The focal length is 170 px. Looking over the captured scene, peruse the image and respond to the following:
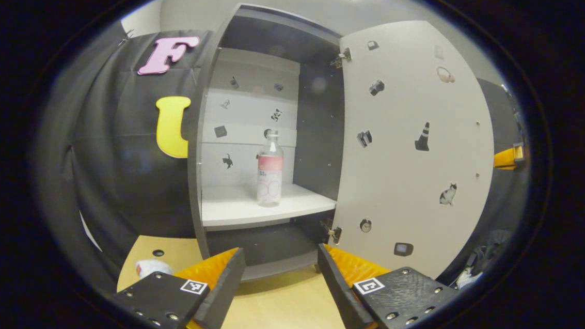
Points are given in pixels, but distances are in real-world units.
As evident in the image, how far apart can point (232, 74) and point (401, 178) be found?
2.189 feet

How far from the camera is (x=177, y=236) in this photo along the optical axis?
0.61 meters

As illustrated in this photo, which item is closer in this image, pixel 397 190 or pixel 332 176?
pixel 397 190

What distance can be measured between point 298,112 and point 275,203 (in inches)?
17.88

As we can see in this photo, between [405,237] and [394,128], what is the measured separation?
271 millimetres

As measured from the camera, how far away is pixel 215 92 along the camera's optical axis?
1.635ft

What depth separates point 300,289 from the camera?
0.41 metres

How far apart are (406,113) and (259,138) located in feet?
1.65

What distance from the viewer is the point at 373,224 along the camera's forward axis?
345mm

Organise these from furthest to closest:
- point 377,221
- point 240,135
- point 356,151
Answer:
point 240,135
point 356,151
point 377,221

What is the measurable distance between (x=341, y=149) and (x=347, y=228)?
0.26 meters

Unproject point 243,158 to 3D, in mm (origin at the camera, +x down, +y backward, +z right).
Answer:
(-27, -595, -181)

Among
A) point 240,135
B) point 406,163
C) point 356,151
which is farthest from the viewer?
point 240,135

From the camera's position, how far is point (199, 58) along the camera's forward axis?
23.15 inches

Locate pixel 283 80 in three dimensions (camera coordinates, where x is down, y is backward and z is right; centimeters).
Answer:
(-41.5, -63.0, -3.2)

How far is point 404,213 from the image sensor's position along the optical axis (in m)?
0.28

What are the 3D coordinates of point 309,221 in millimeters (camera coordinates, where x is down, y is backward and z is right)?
(245, -591, 65)

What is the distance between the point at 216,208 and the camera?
0.35 meters

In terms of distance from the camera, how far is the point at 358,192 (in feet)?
1.29

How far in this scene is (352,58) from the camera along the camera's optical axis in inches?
14.64

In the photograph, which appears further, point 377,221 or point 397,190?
point 377,221

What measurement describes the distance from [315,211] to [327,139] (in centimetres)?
25.8

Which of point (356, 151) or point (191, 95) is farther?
point (191, 95)
